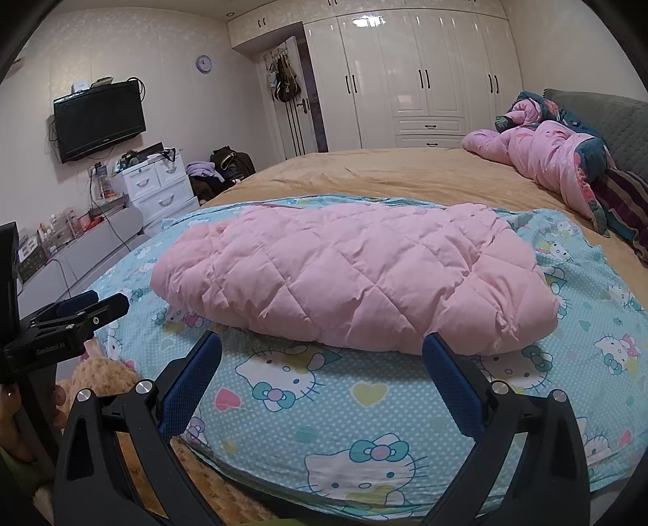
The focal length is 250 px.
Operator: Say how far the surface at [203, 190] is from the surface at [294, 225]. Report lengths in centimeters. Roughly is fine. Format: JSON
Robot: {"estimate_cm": 175}
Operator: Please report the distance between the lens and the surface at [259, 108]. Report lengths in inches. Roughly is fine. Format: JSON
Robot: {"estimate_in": 116}
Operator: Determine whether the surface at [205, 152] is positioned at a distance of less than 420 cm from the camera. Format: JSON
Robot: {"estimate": true}
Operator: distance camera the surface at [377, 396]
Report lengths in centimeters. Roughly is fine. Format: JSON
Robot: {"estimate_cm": 22}
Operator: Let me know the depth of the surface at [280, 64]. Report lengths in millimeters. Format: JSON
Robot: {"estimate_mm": 2443}
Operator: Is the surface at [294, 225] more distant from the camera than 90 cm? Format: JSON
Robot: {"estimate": false}
